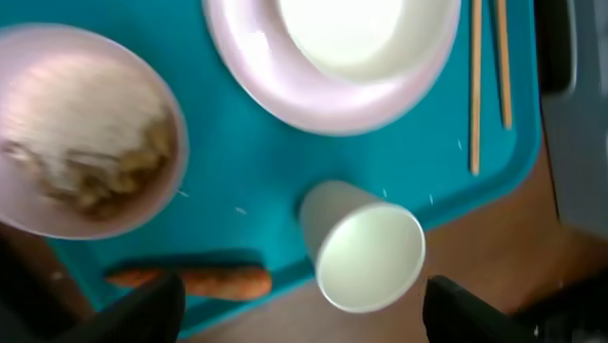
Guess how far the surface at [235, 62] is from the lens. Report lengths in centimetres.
23 centimetres from the camera.
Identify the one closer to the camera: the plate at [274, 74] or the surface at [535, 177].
The plate at [274, 74] is closest.
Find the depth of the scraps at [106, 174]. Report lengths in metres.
Approximately 0.21 metres.
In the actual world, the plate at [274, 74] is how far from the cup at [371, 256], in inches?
Estimated: 6 inches.
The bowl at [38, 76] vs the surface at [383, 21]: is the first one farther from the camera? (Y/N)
N
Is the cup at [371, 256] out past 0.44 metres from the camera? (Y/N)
N
